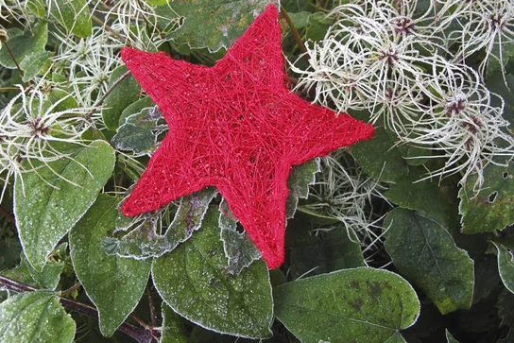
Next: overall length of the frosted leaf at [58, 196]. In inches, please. approximately 2.4 inches
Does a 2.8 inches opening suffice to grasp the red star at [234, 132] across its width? nope
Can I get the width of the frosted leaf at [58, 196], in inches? approximately 1.3 inches
